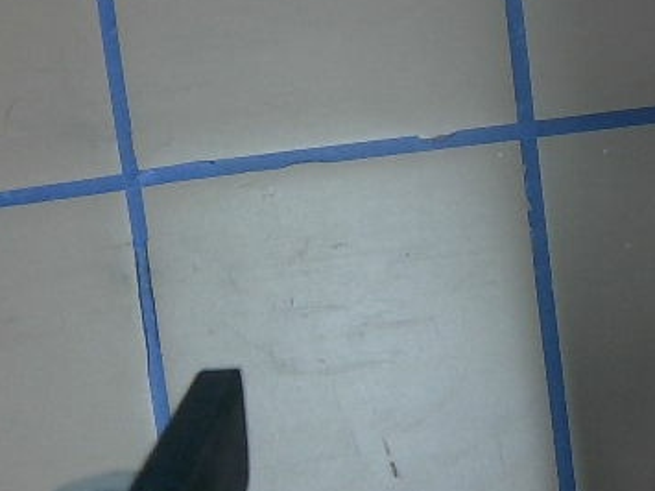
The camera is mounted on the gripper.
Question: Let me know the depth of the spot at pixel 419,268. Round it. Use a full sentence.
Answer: The distance from the camera to the spot at pixel 419,268 comes out to 0.51 meters.

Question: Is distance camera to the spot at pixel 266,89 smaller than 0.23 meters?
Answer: No

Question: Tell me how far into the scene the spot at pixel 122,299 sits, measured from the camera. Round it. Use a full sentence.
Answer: Looking through the camera, the spot at pixel 122,299 is about 0.54 meters away.

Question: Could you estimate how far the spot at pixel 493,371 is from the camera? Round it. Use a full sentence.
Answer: The range from the camera to the spot at pixel 493,371 is 0.50 meters.

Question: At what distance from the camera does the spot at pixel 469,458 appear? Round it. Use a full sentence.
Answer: The spot at pixel 469,458 is at a depth of 0.51 meters.

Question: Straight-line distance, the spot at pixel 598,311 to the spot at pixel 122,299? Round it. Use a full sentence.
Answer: The estimated distance from the spot at pixel 122,299 to the spot at pixel 598,311 is 0.28 meters.

